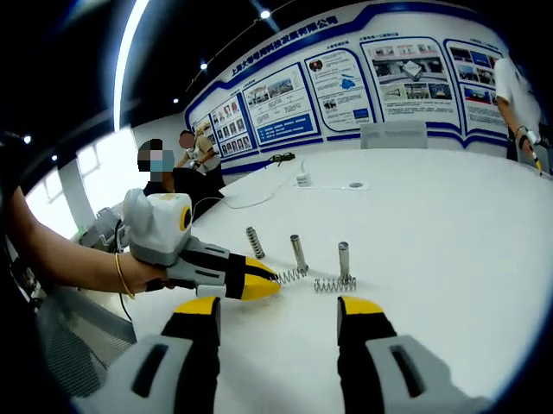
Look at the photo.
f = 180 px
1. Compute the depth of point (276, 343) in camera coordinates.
155 mm.
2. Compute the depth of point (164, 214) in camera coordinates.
148 mm.
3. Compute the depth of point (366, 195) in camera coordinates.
406 mm.
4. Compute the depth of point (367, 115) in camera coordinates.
1688 mm.
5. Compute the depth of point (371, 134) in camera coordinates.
917 mm.
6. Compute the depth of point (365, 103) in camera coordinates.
1627 mm.
